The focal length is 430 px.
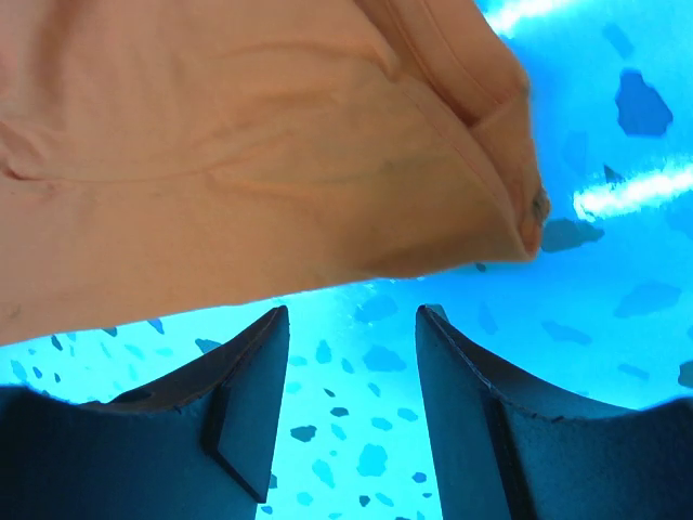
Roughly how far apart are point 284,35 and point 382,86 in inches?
1.67

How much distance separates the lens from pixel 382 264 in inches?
6.47

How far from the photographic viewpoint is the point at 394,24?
0.438 ft

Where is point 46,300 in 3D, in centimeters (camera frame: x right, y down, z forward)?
(-19.0, 2.1, 25.9)

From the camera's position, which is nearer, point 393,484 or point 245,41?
point 245,41

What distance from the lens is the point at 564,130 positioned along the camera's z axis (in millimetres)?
134

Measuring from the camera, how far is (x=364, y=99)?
125 millimetres

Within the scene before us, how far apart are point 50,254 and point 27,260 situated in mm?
23

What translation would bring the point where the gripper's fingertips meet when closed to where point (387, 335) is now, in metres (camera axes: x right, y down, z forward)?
(0.016, 0.013, 0.041)

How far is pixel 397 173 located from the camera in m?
0.135

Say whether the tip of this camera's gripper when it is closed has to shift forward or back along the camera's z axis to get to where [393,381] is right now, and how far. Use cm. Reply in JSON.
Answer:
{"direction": "forward", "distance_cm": 5.0}

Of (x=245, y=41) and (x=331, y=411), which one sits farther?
(x=331, y=411)

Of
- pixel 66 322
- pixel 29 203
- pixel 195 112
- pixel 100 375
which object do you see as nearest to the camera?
pixel 195 112

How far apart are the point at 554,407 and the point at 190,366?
7.2 centimetres

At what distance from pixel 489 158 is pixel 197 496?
0.370 ft

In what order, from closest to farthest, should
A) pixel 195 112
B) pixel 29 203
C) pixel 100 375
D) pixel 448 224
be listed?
pixel 448 224 < pixel 195 112 < pixel 29 203 < pixel 100 375

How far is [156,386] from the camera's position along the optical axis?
0.265ft

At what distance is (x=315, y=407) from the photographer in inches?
8.82

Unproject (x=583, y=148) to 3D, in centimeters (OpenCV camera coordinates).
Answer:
(7.2, -3.7, 13.4)

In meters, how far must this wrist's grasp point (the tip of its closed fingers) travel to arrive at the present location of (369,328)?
0.044

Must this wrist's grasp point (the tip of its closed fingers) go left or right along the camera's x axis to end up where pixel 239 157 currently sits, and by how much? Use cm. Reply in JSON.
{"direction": "left", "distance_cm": 4.3}

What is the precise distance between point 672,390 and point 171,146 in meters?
0.217

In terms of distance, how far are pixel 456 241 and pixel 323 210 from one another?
51mm

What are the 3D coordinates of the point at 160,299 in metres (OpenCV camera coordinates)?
(-0.101, 0.017, 0.220)

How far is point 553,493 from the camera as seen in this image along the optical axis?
0.054 meters

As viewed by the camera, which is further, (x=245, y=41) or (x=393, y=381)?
(x=393, y=381)

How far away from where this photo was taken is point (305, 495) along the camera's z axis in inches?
10.16
